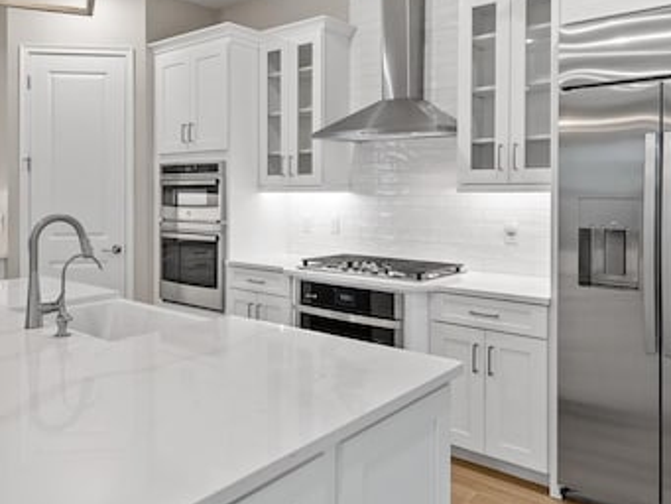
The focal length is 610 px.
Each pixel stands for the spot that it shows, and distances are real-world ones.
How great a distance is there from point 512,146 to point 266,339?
1.90 metres

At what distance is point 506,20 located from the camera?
3106 mm

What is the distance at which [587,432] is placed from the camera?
2735 mm

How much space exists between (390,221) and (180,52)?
196 centimetres

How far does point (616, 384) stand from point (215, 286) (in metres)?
2.59

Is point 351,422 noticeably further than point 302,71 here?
No

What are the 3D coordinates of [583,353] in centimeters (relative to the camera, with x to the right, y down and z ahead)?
(108, 43, 272)

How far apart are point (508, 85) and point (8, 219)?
11.9 ft

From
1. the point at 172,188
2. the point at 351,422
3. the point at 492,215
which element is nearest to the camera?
the point at 351,422

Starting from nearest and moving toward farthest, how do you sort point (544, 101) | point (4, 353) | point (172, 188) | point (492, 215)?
point (4, 353), point (544, 101), point (492, 215), point (172, 188)

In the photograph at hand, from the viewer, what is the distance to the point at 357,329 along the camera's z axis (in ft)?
11.3

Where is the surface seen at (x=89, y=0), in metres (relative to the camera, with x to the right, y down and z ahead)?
(-0.61, -0.63, 1.49)

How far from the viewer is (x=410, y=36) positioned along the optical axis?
144 inches

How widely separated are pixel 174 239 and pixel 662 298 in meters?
3.24

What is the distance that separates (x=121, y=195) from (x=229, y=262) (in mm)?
1111

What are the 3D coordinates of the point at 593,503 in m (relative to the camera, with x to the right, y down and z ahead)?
(1.13, 1.09, 2.80)

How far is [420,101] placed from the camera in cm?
361

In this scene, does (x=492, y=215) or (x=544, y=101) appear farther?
(x=492, y=215)

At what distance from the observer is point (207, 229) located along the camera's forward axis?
14.0ft

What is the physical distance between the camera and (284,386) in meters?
1.41

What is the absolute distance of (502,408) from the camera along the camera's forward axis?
303cm

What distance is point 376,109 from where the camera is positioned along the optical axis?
358 centimetres
